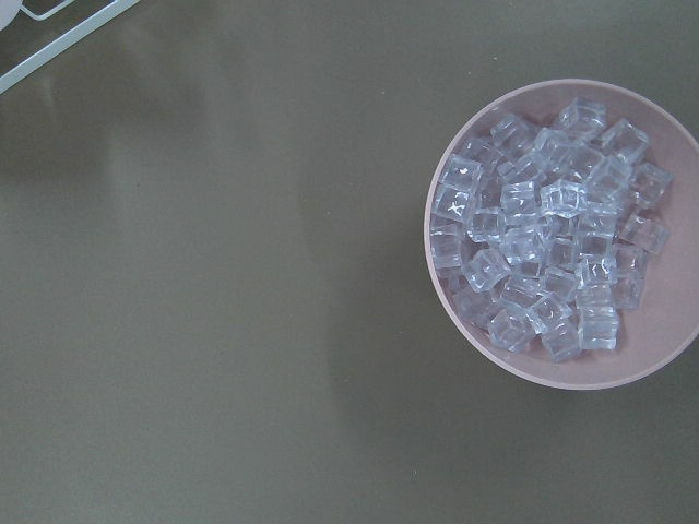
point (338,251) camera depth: 414 mm
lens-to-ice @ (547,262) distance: 366 mm
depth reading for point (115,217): 410 mm
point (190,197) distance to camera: 412 mm
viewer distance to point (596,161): 352 mm
